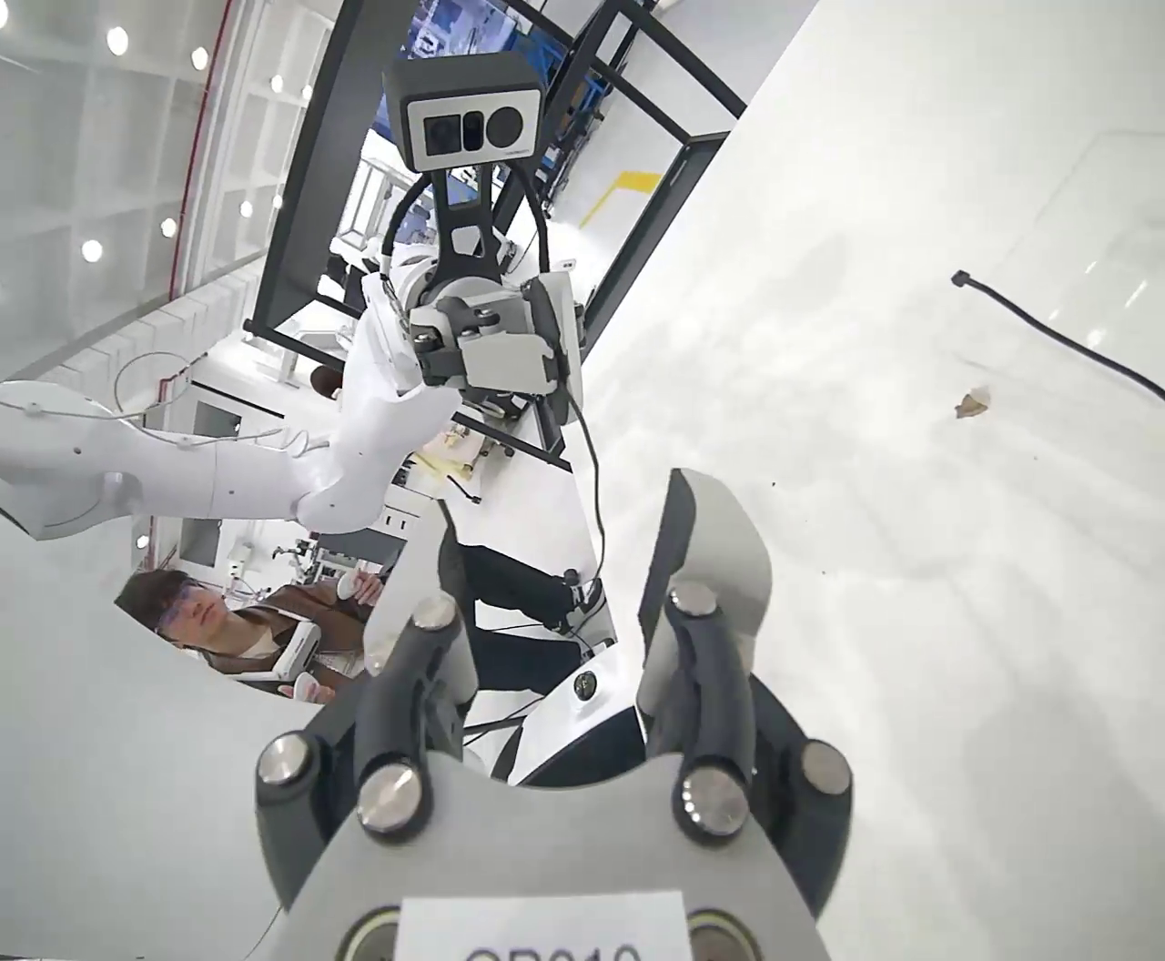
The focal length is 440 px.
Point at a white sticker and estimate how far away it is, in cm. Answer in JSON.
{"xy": [596, 925], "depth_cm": 4.8}
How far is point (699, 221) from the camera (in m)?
0.443
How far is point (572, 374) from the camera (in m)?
0.173
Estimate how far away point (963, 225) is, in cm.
20.0
